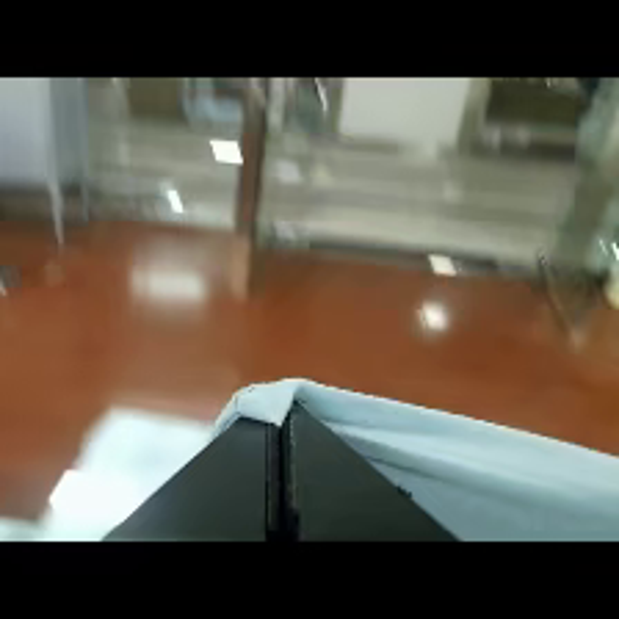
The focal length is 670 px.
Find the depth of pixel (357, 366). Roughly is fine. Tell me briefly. From the lens, pixel (357, 366) is about 1.07 m away.
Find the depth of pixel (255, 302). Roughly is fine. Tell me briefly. From the lens, pixel (255, 302) is about 1.22 m away.
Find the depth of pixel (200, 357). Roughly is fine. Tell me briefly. From the lens, pixel (200, 357) is about 1.06 m away.
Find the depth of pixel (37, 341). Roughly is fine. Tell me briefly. From the lens, pixel (37, 341) is about 1.06 m away.
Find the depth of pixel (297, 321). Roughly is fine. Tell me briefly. From the lens, pixel (297, 321) is about 1.17 m away.
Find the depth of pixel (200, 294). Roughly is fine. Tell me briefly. From the lens, pixel (200, 294) is about 1.23 m away.
